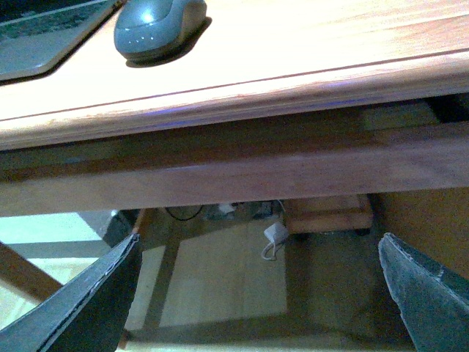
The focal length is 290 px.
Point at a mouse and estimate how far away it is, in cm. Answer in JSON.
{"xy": [154, 28], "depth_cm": 20.9}
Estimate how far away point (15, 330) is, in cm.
6.0
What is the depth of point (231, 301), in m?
0.877
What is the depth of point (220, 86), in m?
0.172
